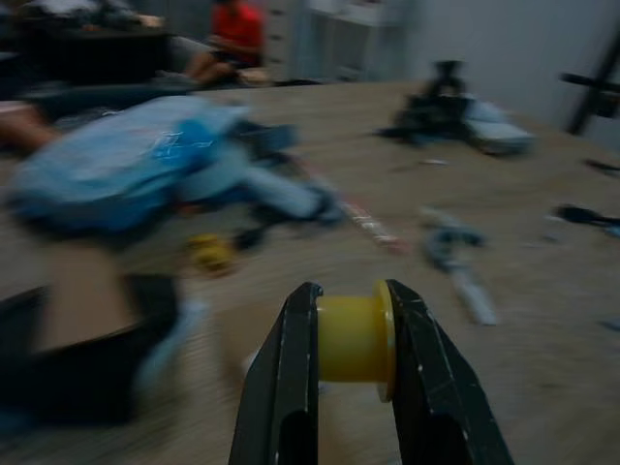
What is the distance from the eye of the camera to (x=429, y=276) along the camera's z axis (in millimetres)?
317

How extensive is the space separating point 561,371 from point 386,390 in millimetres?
216

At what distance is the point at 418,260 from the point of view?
1.096 feet

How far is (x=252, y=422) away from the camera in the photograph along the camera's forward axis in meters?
0.07

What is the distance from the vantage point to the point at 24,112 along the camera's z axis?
42.4 centimetres

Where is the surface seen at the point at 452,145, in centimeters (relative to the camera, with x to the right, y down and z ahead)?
(19.0, -12.1, 55.0)

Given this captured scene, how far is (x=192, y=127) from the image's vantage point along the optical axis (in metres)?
0.34

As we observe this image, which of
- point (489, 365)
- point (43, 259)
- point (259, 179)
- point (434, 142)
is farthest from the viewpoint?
point (434, 142)

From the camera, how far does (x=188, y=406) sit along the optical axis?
21.5cm

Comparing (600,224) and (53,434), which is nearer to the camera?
(53,434)

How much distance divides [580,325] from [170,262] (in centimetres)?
30.6

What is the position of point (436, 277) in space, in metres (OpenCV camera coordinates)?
(0.096, 0.035, 0.316)

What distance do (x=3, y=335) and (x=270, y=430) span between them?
21.5 centimetres

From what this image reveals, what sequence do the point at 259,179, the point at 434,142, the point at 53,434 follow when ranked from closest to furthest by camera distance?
the point at 53,434 < the point at 259,179 < the point at 434,142

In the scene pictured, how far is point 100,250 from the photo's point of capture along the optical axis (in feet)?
1.01

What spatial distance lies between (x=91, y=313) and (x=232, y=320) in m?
0.08

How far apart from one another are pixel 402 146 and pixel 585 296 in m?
0.29

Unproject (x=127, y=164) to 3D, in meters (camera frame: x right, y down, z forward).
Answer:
(-0.150, -0.055, 0.314)

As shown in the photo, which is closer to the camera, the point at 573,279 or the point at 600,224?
the point at 573,279

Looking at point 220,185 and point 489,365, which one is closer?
point 489,365

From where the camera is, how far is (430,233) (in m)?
0.35

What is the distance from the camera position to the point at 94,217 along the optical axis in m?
0.30

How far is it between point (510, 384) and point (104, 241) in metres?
0.31
